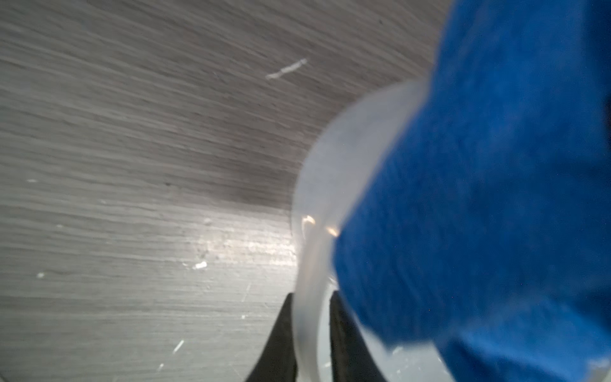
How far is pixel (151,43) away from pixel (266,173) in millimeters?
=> About 75mm, straight-line.
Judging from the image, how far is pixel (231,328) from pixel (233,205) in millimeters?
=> That's roughly 82mm.
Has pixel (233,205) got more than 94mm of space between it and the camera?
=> yes
